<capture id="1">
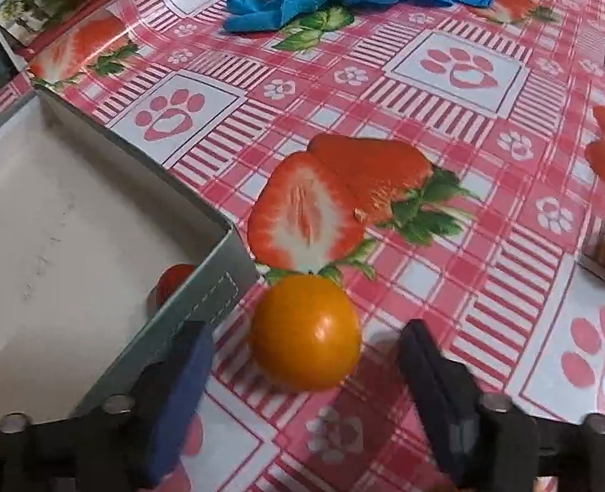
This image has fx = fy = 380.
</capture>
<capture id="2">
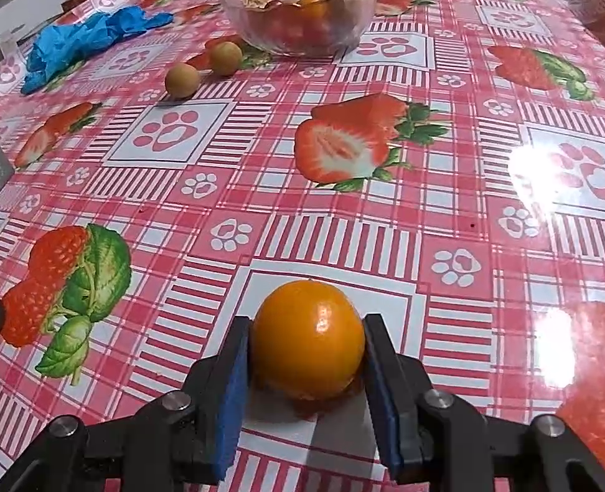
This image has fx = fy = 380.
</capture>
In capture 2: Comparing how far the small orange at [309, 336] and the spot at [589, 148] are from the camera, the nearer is the small orange at [309, 336].
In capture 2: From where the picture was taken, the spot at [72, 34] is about 15 inches away.
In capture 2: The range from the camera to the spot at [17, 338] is 6 inches.
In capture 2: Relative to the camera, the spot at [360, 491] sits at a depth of 4 inches.
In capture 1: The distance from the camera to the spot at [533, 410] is 4 inches.
